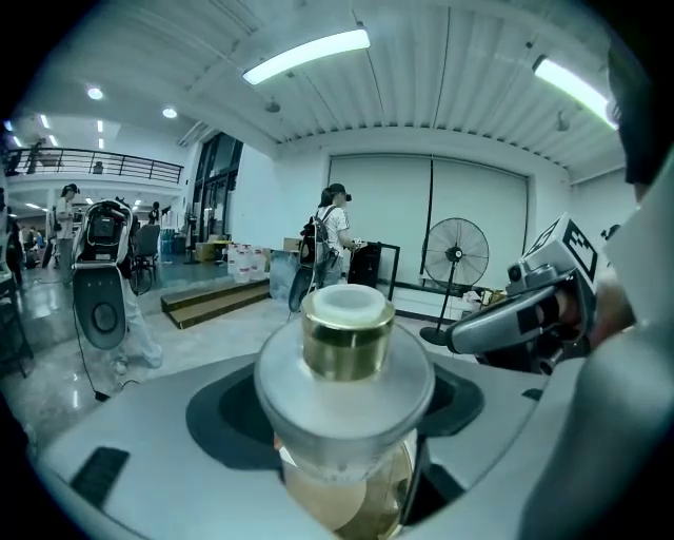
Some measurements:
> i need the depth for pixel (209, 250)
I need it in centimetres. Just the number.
337.5
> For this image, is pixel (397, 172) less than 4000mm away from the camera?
Yes
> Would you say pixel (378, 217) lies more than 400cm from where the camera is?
No
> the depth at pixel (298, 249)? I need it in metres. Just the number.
2.707
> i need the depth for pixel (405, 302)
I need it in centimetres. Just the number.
229.7
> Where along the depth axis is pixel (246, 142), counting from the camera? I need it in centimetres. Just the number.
216.1
